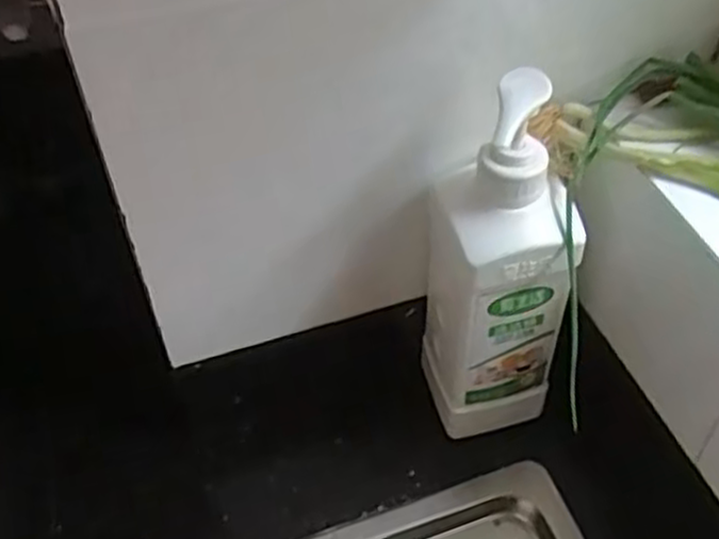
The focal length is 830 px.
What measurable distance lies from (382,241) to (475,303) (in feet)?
0.291

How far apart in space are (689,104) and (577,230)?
0.110 meters

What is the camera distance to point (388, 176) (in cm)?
50.9

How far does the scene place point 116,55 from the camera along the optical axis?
1.299 ft

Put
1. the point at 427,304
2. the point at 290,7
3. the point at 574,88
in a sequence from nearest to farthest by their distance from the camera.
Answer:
the point at 290,7
the point at 574,88
the point at 427,304

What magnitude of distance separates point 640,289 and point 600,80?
0.158 m

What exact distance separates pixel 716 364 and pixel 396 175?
289 mm

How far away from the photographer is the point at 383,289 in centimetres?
58.9

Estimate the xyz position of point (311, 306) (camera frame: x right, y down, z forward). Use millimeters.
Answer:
(-33, 26, 578)

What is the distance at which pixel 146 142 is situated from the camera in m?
0.444

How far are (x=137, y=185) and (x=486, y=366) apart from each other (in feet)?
0.827

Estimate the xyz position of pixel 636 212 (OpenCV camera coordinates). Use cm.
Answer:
(18.9, -3.9, 55.8)

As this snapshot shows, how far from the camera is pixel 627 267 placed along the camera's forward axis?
1.913 ft

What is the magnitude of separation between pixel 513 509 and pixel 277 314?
0.715 ft

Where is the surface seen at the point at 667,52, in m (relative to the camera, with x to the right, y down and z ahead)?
(0.197, -0.139, 0.522)

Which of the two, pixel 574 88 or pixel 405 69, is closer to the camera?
pixel 405 69

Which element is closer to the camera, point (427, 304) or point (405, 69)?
point (405, 69)

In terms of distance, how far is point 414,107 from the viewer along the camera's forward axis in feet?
1.634

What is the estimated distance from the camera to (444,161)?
528mm

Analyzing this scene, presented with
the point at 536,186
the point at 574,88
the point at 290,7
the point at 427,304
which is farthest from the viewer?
the point at 427,304

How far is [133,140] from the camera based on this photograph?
44.0cm

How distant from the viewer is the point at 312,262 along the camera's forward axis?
542 millimetres

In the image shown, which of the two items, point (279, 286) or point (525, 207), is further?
point (279, 286)
